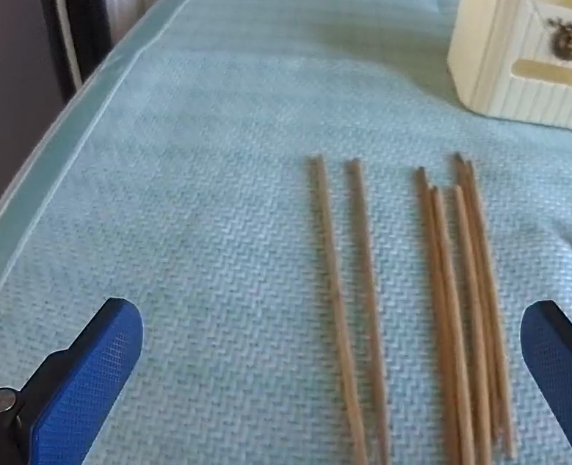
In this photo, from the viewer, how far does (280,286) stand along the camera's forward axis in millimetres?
273

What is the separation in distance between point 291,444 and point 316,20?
48.4 cm

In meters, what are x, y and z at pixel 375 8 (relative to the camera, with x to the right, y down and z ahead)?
(0.120, -0.305, 0.558)

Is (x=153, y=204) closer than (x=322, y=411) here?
No

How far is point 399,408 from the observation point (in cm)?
21.9

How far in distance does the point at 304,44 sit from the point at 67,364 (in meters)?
0.462

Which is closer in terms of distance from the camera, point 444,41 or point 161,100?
point 161,100

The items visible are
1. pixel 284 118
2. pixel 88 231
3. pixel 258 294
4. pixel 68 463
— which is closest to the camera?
pixel 68 463

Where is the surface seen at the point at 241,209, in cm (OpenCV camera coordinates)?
(-3.1, -1.5, 31.3)

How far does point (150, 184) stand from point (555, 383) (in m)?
0.300

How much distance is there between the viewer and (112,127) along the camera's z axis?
374 millimetres

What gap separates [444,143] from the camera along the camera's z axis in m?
0.366

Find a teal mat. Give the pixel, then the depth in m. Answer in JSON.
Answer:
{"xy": [201, 100], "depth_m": 0.401}

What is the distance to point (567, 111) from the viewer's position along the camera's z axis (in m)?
0.367

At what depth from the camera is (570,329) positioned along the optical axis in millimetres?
89

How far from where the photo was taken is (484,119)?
0.390 metres

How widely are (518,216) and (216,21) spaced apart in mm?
418

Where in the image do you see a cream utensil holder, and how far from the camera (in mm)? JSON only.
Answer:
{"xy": [542, 48], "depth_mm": 325}

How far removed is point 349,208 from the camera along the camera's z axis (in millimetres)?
315
